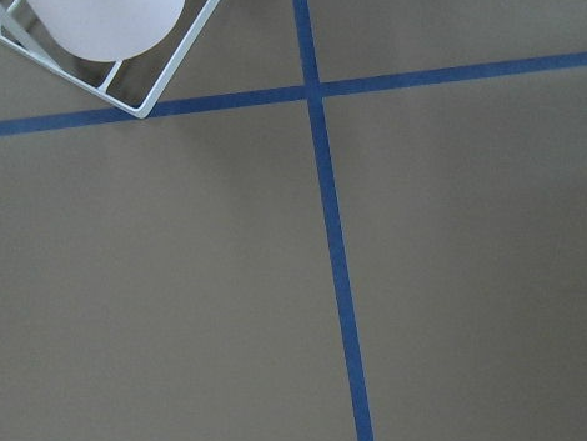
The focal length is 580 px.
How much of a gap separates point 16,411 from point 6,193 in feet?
0.440

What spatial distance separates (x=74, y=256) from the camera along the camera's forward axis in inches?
14.30

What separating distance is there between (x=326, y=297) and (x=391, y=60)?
16.1 cm

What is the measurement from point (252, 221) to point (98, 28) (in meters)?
0.145

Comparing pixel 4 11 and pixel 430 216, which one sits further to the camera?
pixel 430 216

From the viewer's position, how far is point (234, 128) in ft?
1.236

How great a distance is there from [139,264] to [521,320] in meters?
0.243

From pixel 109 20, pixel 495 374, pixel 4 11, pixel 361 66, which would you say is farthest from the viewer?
pixel 361 66

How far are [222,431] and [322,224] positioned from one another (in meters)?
0.142

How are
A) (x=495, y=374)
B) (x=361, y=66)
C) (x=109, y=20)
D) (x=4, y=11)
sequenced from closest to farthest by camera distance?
(x=109, y=20), (x=4, y=11), (x=495, y=374), (x=361, y=66)

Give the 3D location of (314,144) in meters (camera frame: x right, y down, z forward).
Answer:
(0.013, -0.049, 0.376)

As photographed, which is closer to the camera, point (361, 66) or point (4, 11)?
point (4, 11)

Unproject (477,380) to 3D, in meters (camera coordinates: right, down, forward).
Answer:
(0.115, 0.100, 0.356)

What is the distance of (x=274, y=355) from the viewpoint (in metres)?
0.356

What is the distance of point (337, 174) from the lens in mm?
374

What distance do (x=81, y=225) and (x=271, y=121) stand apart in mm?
136

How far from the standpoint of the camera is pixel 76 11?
0.263 meters

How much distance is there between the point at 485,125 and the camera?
0.379 m

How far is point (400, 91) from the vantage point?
38.2 cm

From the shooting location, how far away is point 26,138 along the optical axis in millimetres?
374

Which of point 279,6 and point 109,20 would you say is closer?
point 109,20

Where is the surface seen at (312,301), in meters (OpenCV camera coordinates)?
(0.012, 0.051, 0.362)

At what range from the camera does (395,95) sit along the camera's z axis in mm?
381
